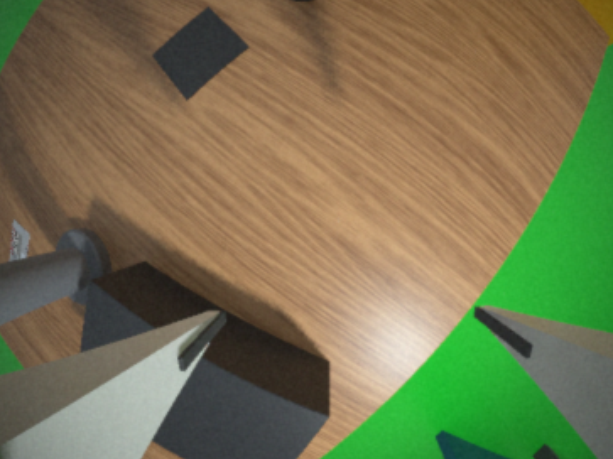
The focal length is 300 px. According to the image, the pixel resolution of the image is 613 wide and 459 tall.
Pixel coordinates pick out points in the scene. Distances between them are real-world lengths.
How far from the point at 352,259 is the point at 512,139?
0.679ft

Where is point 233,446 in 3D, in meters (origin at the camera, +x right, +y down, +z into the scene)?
(-0.065, 0.183, 0.202)

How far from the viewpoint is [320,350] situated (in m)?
0.279

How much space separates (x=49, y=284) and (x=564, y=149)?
21.73 inches

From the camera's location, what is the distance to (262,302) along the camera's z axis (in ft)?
0.912

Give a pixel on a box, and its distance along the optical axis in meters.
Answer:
(232,385), 0.195 meters

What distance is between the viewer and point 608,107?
77.4 centimetres

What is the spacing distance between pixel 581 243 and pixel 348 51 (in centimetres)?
125.8

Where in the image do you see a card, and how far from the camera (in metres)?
(19, 242), 0.301 metres

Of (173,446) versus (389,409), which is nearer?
(173,446)

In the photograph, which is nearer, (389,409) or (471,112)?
(471,112)

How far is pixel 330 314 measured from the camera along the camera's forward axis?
0.274m

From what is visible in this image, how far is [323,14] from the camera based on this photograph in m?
0.247

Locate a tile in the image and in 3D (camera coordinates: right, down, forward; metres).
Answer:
[200,53], at (-0.112, -0.179, 0.258)

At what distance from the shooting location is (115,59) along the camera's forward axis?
0.875 feet

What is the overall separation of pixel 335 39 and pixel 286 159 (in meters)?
0.130

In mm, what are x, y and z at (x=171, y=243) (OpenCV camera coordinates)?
(-136, 14, 280)

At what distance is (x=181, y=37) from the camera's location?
0.257 m

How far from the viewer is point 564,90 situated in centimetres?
23.1
